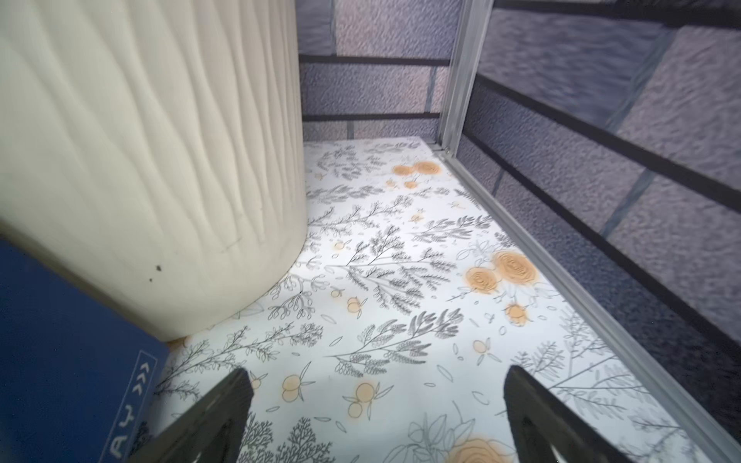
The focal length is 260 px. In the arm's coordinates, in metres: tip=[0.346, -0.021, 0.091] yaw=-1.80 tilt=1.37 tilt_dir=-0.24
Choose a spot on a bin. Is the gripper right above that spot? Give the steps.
Bin: at (141, 141)
Going straight down, the gripper lands at: (370, 451)
Gap right in the picture ≈ -0.101 m
Gap up in the picture ≈ 0.064 m
Picture right, in the arm's axes = (cos(yaw), sin(yaw)) = (cos(-1.80), sin(-1.80)) = (-0.227, -0.974)
Picture up, in the arm's axes = (-sin(yaw), cos(yaw)) = (0.974, -0.227)
Move = gap right · picture right + gap up · picture up = -0.101 · (-0.227, -0.974) + 0.064 · (0.974, -0.227) = (0.085, 0.084) m
Goal = tip + move = (0.346, -0.021) + (0.085, 0.084) = (0.431, 0.063) m
Length of the move = √(0.085² + 0.084²) = 0.120 m
Lined up (within 0.02 m)? 0.120 ≥ 0.02, so no
